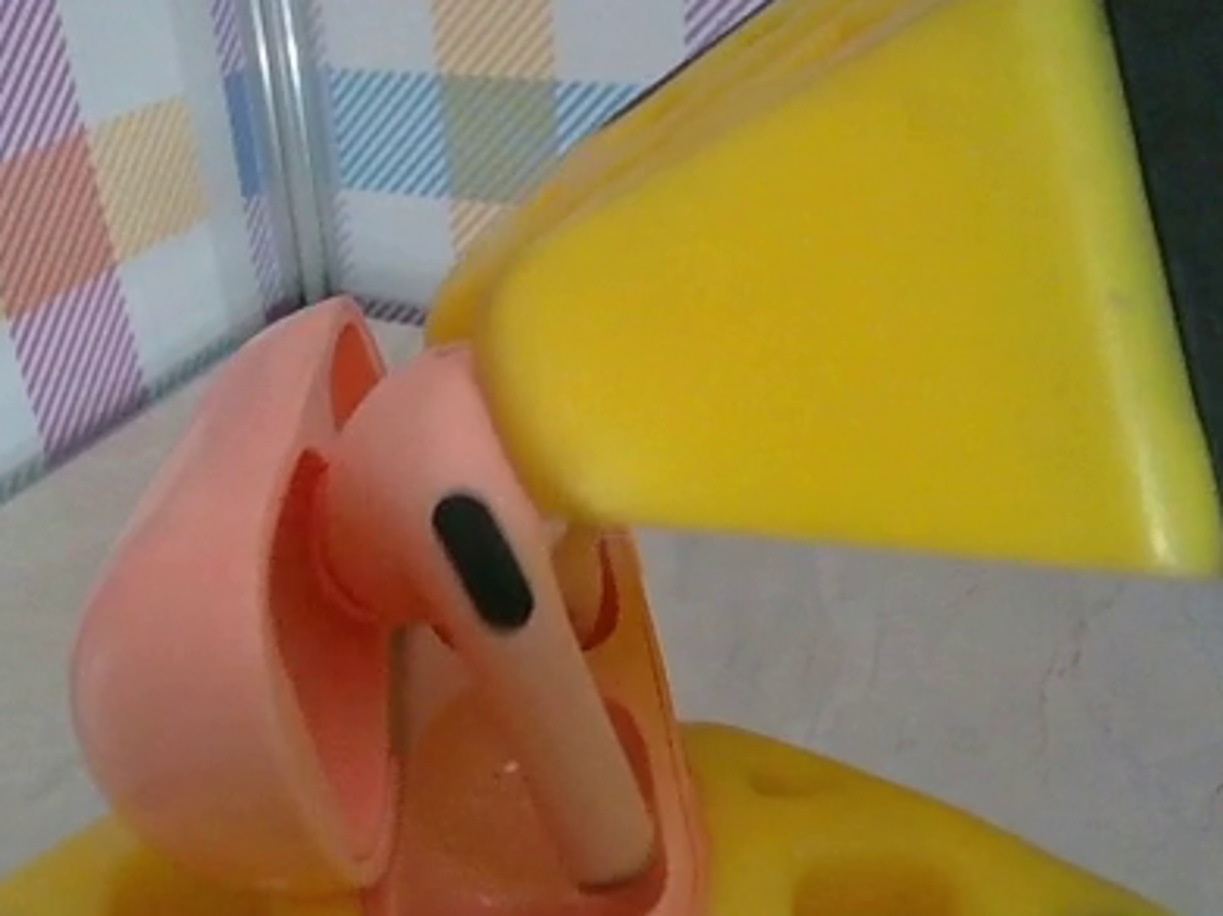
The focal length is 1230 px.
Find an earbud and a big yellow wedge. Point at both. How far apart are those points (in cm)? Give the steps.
Earbud: at (448, 523), depth ≈ 6.8 cm
Big yellow wedge: at (855, 336), depth ≈ 6.4 cm
Gap across the image ≈ 2.4 cm
Depth gap = 6.8 - 6.4 = 0.4 cm
Straight-line distance = sqrt(gap across the image^2 + depth gap^2) = sqrt(2.4^2 + 0.4^2) = 2.4 cm
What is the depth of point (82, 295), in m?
0.745
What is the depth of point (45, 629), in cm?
56.7
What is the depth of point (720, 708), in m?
0.493
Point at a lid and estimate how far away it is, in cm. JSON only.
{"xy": [245, 679], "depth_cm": 5.8}
